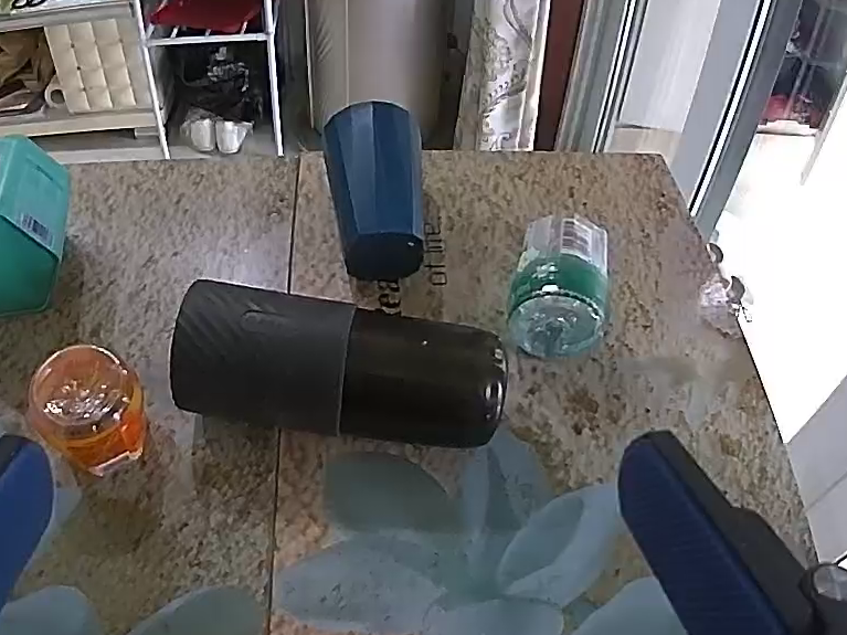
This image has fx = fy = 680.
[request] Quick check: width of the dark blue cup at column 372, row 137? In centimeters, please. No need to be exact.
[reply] 6 cm or so.
